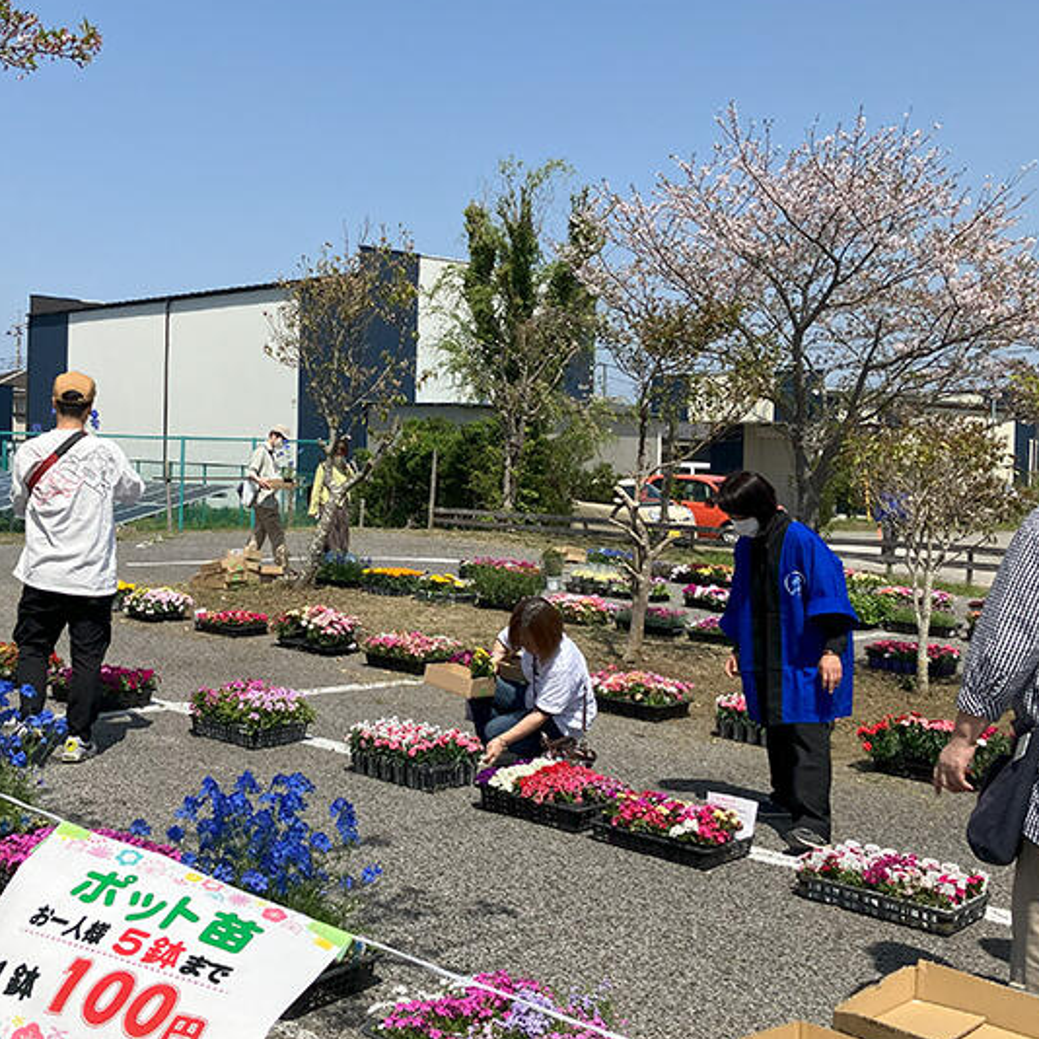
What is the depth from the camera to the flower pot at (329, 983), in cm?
440.2
